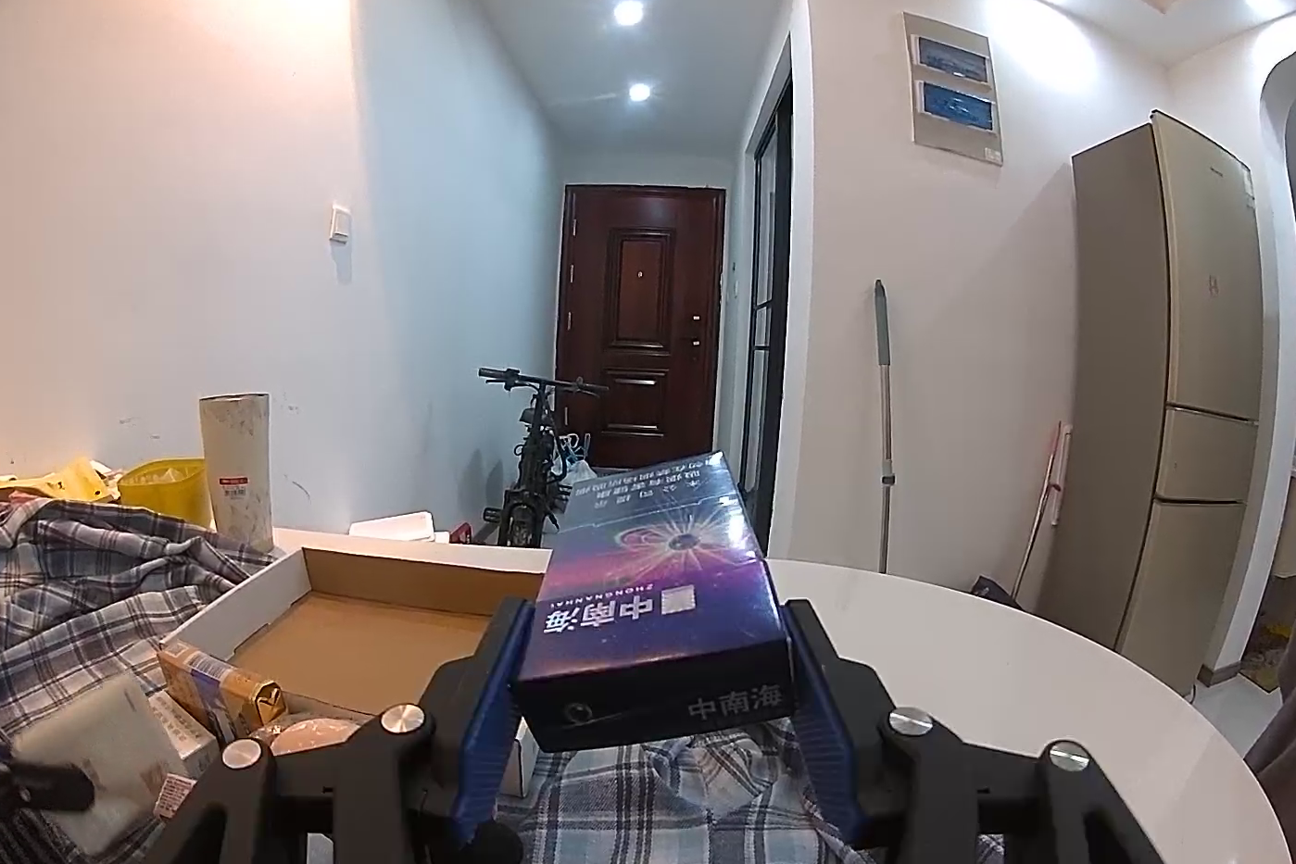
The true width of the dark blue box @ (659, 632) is 4.5 centimetres.
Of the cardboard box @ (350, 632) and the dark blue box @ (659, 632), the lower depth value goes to the dark blue box.
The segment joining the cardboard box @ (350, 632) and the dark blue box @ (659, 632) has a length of 35.6 centimetres.
